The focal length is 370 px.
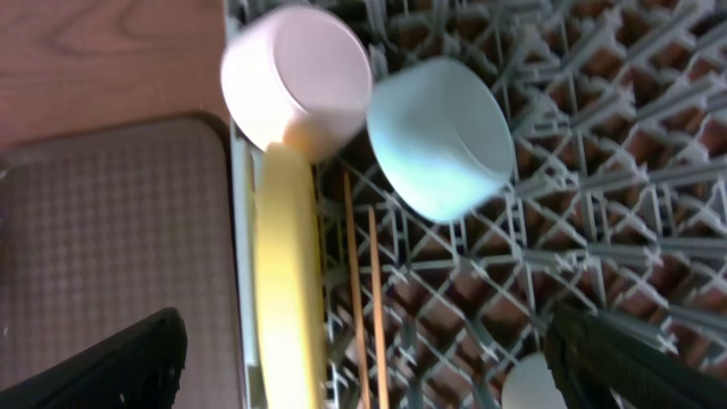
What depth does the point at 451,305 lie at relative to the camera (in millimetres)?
319

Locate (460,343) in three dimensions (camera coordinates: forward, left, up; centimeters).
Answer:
(32.6, -8.9, -12.5)

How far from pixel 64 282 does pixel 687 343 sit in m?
0.590

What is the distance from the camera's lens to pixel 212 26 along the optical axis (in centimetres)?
39.0

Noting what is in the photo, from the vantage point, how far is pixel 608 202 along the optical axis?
0.996 ft

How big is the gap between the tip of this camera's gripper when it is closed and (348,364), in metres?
0.269

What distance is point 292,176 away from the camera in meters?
0.197

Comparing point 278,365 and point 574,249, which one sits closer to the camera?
point 278,365

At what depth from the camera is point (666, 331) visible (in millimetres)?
294

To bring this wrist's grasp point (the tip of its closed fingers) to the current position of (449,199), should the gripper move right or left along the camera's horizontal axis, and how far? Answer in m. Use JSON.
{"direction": "right", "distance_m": 0.058}

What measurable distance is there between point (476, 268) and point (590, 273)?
0.091 meters

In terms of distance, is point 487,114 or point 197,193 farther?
point 197,193

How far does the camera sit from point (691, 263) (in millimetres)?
294

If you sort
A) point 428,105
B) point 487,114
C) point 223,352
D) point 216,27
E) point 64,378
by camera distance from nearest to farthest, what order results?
point 64,378 → point 428,105 → point 487,114 → point 223,352 → point 216,27

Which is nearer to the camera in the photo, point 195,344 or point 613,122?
point 613,122

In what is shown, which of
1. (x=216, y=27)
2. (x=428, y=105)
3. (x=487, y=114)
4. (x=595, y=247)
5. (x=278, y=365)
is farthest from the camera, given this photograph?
(x=216, y=27)

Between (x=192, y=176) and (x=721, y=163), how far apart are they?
1.534 ft

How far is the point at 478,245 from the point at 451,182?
0.110 meters

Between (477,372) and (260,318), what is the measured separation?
0.230 m

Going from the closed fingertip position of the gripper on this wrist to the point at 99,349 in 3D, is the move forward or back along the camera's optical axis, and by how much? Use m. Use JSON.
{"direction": "back", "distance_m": 0.025}

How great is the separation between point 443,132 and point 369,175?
0.391ft

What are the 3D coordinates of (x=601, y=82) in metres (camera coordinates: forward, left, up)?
(0.309, -0.204, 0.102)

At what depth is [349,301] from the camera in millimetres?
339

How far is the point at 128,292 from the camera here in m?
0.378

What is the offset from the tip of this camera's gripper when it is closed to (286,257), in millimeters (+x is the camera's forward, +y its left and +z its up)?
(77, 34, 9)

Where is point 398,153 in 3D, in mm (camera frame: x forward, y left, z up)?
(233, -24, 31)

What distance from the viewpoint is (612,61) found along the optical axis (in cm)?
31.5
